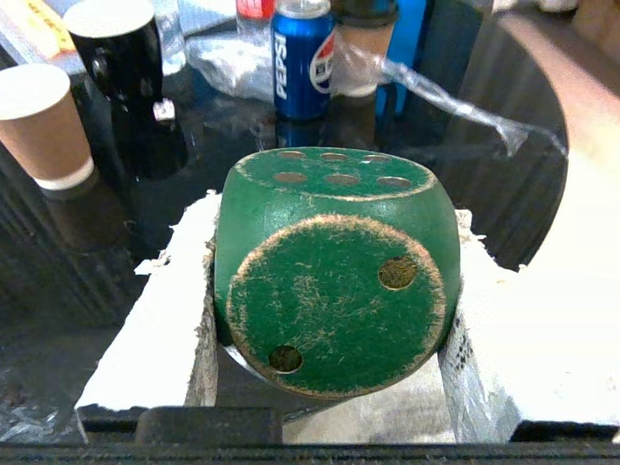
Quick one: the point at (258, 110) or the black table seen at (1, 323), which is farther out from the camera? Answer in a sentence. -> The point at (258, 110) is the more distant one.
Compute the depth of the point at (473, 75) in camera coordinates. I need it in cm. Tell me briefly. -> Roughly 55.5 cm from the viewpoint.
depth from camera for the point at (555, 175)
I need it in cm. Tell me briefly. -> Close to 43.6 cm.
What's the depth of the point at (203, 84) in this frame in cm? Tell me briefly. -> Estimated at 52.3 cm.
Please report the distance between the lens and the point at (244, 20). I need it in cm. Tell me briefly. -> 51.5 cm or so.
